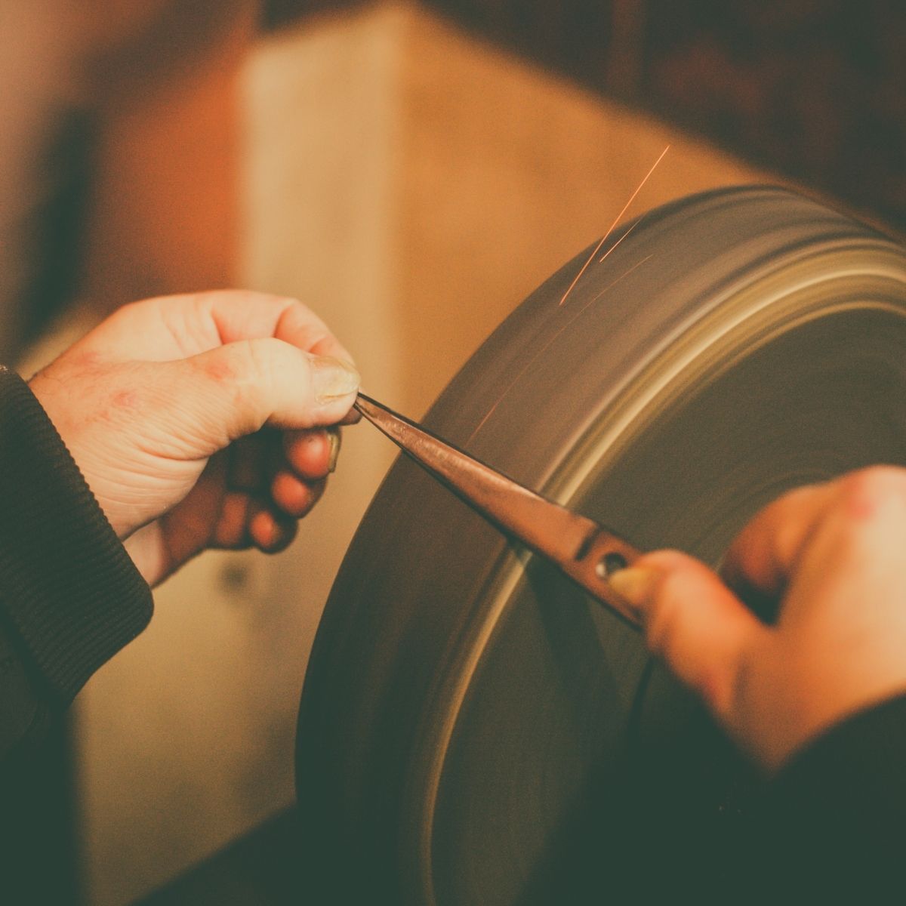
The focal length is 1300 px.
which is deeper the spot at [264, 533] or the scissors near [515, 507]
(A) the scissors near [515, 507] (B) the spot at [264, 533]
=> (B) the spot at [264, 533]
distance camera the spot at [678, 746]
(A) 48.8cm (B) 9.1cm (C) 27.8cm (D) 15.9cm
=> (A) 48.8cm
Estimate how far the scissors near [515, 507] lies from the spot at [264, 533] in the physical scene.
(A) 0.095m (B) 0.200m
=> (B) 0.200m
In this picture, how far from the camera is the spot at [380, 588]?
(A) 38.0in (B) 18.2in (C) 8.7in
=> (B) 18.2in
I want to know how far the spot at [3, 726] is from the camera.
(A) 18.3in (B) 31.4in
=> (A) 18.3in
